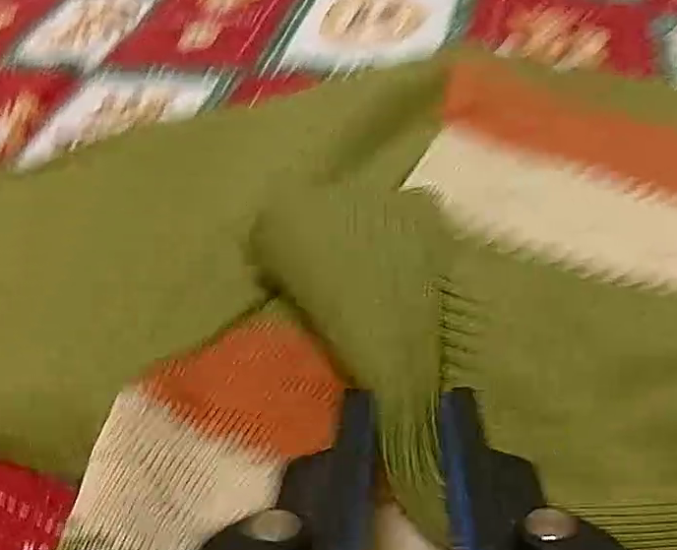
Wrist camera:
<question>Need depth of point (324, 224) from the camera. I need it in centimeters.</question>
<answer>16.4 cm</answer>
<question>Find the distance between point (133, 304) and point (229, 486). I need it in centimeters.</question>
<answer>6.6 cm</answer>
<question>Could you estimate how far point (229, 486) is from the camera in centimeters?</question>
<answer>12.6 cm</answer>
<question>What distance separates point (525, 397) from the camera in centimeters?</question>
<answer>13.6 cm</answer>
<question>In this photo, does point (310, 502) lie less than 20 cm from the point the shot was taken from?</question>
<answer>yes</answer>
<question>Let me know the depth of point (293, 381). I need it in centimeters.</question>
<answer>14.6 cm</answer>
